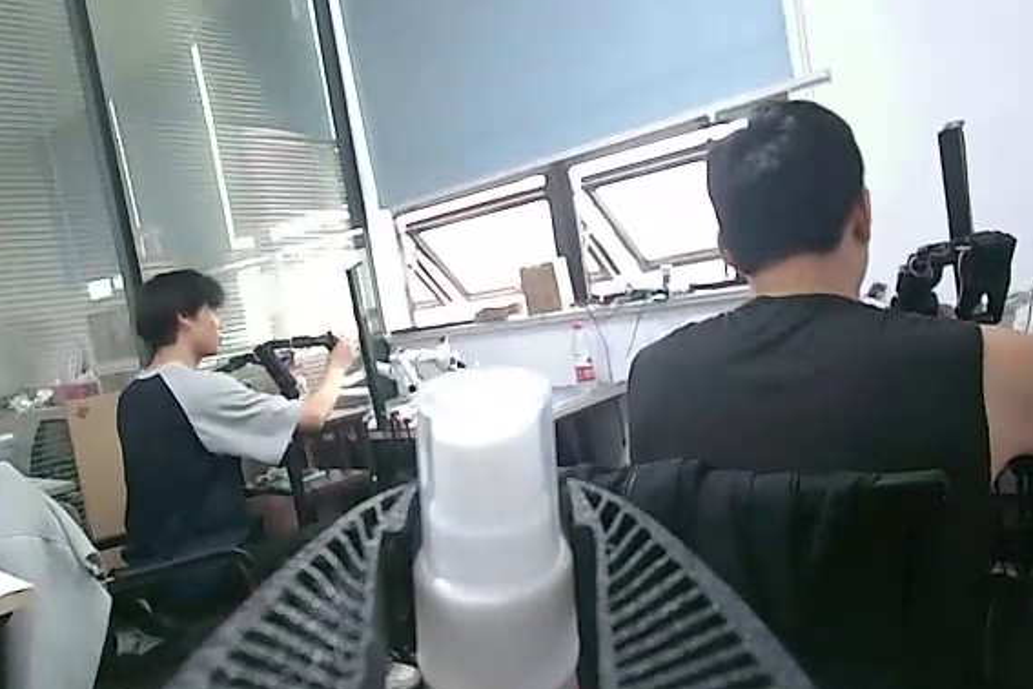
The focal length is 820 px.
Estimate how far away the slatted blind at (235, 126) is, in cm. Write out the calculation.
Physical size ≈ 88.7 cm
Endpoints: (118, 151), (329, 107)
Size in the image = √((329 − 118)² + (151 − 107)²) = 216 px
Distance = focal length × physical size ÷ size in the image = 820 × 88.7 ÷ 216 = 336.7 cm
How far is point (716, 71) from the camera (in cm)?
247.3
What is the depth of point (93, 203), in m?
2.960
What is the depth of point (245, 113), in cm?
336.8
